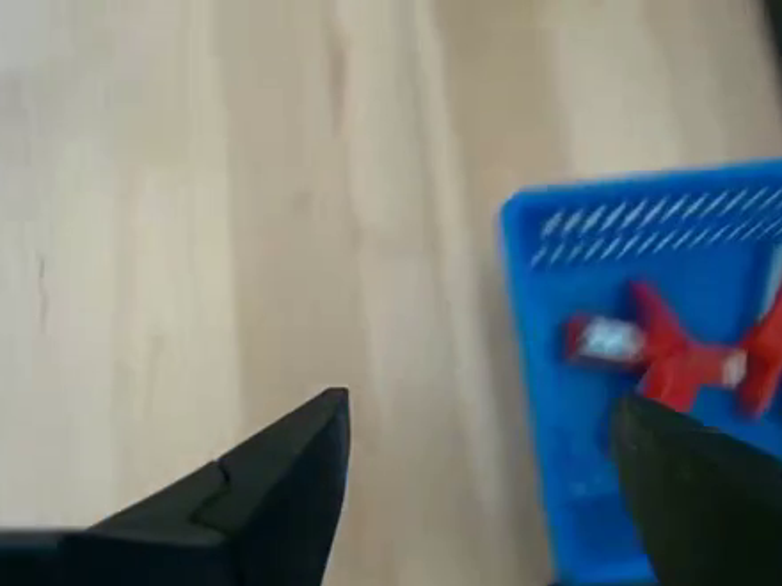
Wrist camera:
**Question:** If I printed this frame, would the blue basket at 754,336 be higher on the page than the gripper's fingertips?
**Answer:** yes

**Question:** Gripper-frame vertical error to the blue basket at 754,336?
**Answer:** down by 26 mm

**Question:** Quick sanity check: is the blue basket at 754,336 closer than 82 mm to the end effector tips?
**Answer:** no

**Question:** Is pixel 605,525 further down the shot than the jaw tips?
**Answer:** yes

